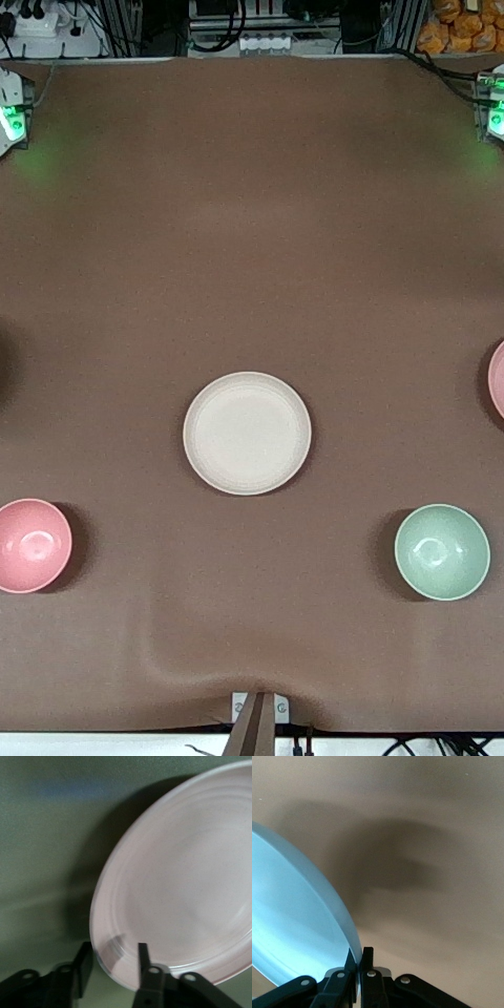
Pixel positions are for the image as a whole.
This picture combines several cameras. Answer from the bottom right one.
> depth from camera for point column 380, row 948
315 mm.
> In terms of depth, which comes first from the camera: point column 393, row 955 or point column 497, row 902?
Point column 497, row 902.
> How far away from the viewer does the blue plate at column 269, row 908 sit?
203 mm.
